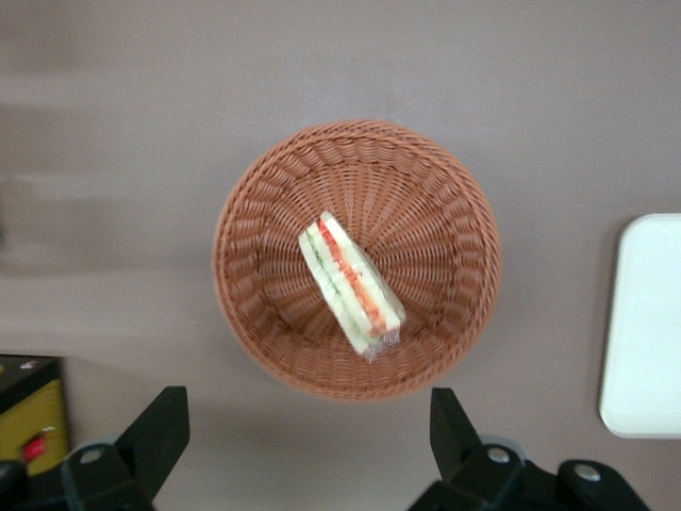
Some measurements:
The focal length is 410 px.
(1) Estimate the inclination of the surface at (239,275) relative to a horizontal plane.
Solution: 57°
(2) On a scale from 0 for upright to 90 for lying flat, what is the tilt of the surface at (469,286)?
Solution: 26°
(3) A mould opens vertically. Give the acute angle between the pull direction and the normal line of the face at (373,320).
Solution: 37°
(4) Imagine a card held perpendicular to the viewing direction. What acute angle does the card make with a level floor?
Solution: 11°
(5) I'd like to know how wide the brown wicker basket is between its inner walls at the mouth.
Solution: 27.3cm
